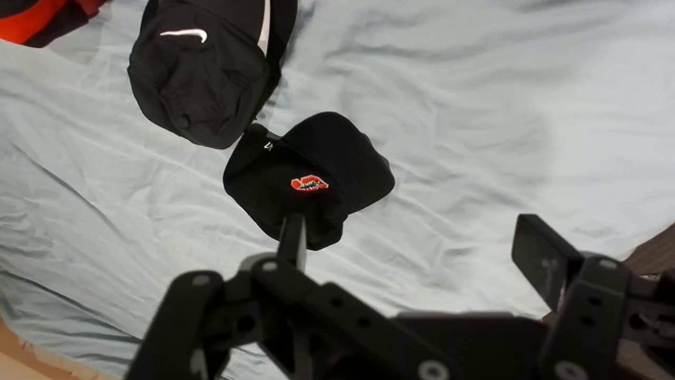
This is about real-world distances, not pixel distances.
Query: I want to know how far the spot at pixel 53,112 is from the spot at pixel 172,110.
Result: 38.6 cm
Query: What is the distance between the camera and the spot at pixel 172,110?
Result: 47.9 cm
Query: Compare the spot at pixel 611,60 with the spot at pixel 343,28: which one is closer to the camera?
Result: the spot at pixel 611,60
